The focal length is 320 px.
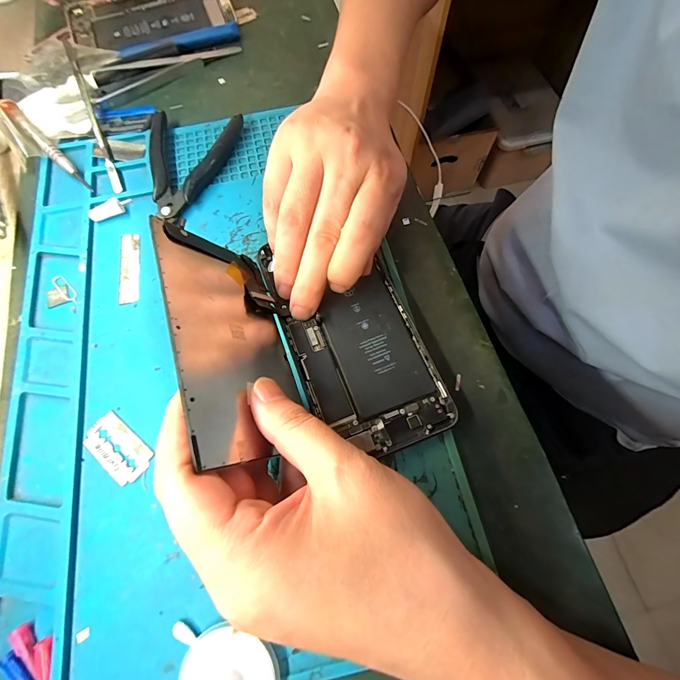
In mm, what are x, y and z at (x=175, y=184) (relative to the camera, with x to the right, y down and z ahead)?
(-129, -122, 252)

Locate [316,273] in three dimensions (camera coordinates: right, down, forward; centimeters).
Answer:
(-1.3, -3.7, 18.3)

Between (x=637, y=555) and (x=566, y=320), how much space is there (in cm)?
105.0

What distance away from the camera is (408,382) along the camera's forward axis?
18.9cm

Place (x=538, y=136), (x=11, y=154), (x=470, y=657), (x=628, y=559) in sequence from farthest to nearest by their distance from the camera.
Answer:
(x=538, y=136)
(x=628, y=559)
(x=11, y=154)
(x=470, y=657)

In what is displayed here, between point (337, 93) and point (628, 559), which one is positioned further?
point (628, 559)

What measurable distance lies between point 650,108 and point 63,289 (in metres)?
0.403

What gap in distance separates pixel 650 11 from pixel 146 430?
15.33 inches

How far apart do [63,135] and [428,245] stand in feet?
1.039

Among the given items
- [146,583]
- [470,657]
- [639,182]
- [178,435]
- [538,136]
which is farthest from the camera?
[538,136]

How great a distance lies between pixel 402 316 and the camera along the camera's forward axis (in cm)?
20.6

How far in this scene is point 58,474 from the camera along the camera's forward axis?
180mm

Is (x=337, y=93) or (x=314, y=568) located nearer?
(x=314, y=568)

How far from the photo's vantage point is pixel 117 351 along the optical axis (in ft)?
0.672

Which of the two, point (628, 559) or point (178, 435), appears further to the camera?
point (628, 559)

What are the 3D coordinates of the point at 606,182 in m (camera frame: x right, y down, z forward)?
(0.201, -0.118, 0.243)

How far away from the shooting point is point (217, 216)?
24.1cm

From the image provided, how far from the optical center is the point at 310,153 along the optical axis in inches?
6.79

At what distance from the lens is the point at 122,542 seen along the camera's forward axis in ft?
0.549

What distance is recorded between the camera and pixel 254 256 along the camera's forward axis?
9.04 inches

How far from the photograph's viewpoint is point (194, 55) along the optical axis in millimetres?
299

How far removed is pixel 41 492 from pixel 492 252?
1.398 ft

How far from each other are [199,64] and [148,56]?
43mm
